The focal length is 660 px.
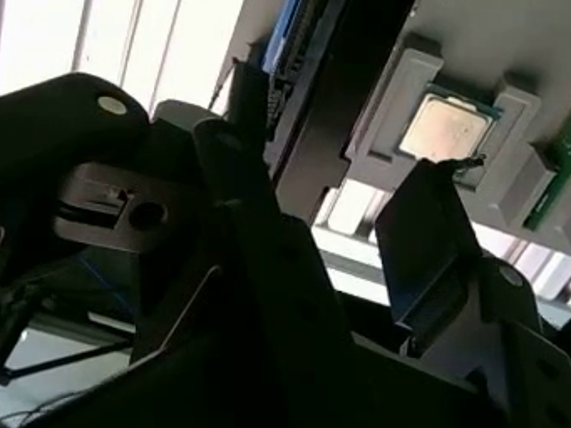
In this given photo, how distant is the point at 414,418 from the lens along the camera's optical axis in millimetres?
83

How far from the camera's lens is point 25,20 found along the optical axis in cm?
30.0

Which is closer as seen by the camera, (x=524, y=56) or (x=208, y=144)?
(x=208, y=144)

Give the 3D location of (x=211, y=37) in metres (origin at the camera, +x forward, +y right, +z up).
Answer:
(0.298, -0.033, 0.080)

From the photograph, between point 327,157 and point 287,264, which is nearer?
point 287,264

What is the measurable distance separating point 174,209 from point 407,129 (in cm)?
20.5

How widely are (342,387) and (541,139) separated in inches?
10.40

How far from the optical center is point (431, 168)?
0.149m

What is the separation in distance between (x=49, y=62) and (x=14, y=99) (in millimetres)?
233

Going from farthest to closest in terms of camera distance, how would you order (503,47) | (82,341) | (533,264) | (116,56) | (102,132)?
(82,341)
(533,264)
(116,56)
(503,47)
(102,132)

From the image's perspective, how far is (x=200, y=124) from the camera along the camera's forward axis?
4.60 inches

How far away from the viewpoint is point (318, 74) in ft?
0.468

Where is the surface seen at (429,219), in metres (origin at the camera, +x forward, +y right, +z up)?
(0.136, 0.030, -0.001)

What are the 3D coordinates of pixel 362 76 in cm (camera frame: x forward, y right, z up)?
(14.2, 1.7, 3.0)

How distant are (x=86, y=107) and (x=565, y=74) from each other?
247 mm

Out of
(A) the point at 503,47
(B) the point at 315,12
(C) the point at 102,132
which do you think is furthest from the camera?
(A) the point at 503,47

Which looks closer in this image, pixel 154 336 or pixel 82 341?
pixel 154 336

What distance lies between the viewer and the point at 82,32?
30.2cm

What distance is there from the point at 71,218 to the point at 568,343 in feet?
0.285

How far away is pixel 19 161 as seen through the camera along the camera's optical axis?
0.282ft

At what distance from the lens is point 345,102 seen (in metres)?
0.146

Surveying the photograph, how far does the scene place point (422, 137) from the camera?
0.297 meters

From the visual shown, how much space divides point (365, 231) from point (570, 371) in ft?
0.854
